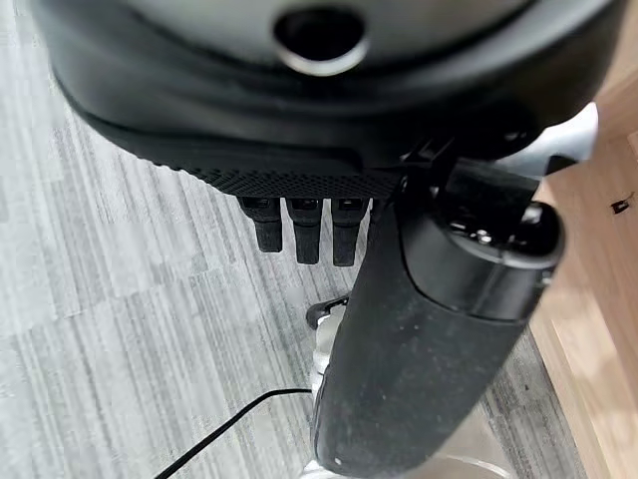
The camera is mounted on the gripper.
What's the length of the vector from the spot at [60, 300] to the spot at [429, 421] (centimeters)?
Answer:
I get 72.8 cm.
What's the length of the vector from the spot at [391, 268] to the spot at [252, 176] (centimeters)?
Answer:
I get 4.3 cm.
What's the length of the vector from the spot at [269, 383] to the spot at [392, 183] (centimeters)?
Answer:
I get 60.3 cm.
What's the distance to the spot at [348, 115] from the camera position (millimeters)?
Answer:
54 mm from the camera.
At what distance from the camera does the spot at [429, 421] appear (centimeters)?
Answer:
Maybe 8.5 cm.
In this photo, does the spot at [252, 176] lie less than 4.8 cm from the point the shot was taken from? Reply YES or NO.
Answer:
NO
